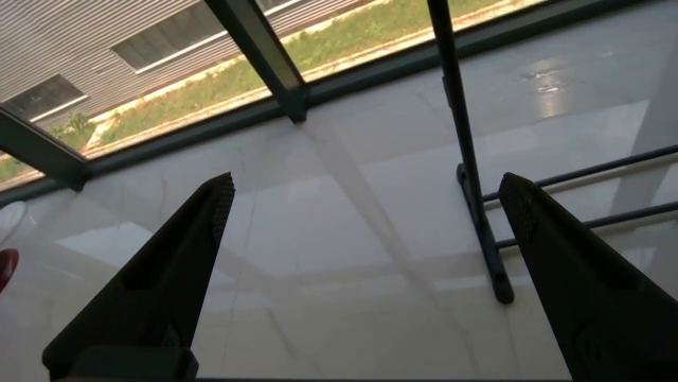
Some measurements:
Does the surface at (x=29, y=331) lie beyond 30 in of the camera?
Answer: yes
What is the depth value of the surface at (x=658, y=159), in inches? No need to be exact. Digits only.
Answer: 25
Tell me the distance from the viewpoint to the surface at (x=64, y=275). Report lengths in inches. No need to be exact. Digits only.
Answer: 45
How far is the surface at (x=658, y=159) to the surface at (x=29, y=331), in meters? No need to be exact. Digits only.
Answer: 1.68
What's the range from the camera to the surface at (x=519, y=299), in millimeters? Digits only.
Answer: 605
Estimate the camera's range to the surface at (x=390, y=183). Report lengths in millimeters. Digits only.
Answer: 847
